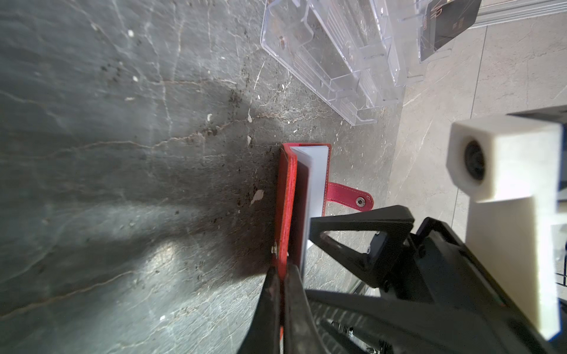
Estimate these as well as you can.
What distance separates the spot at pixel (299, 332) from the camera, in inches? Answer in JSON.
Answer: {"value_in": 2.4}
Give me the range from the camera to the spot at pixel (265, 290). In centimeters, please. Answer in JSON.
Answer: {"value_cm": 7.6}
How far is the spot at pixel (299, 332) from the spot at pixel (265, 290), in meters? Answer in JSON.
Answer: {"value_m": 0.020}
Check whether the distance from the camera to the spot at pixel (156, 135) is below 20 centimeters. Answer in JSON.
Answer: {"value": true}
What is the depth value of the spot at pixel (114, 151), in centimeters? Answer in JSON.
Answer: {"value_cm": 7.4}
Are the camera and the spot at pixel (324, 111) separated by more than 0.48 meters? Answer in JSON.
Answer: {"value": false}
